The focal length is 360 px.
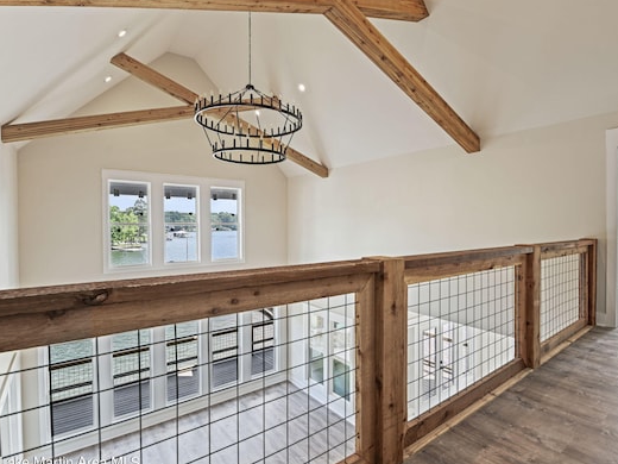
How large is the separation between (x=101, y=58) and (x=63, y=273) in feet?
12.3

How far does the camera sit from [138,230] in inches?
290

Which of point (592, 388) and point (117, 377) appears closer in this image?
point (592, 388)

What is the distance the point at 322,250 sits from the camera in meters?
8.41

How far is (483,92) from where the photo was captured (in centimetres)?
448

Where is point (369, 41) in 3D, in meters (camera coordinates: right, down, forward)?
(0.65, -2.04, 3.79)

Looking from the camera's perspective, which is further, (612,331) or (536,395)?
(612,331)

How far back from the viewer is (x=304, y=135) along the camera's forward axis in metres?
7.49

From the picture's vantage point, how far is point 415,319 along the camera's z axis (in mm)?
6147

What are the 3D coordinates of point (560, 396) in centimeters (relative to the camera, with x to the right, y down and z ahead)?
(175, 114, 238)

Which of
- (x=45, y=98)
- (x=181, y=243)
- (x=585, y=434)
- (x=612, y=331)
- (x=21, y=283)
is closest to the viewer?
(x=585, y=434)

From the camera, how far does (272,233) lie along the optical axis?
9228 mm

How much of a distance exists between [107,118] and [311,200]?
4444mm

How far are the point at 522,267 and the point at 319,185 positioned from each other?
19.4ft

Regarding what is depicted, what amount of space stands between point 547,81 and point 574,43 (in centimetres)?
53

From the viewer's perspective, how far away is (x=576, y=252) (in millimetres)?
3742

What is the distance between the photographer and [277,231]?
931 cm

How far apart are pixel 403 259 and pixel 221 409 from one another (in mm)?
6900

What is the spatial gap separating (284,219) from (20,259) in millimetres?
5271

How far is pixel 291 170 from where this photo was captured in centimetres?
902

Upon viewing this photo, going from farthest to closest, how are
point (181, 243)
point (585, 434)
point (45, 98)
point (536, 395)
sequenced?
point (181, 243) → point (45, 98) → point (536, 395) → point (585, 434)

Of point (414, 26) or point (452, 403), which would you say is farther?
point (414, 26)

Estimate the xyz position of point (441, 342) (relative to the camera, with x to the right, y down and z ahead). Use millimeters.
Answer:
(1985, 1637, 5212)
